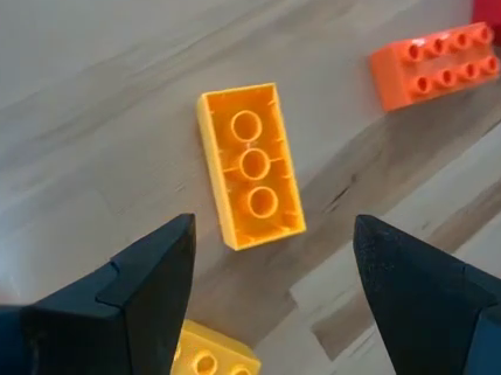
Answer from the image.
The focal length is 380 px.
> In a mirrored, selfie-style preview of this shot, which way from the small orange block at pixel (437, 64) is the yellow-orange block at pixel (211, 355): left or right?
Right
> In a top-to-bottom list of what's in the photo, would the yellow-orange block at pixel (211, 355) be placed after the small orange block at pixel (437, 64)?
Yes
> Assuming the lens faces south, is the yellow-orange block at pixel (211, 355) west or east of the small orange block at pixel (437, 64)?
East
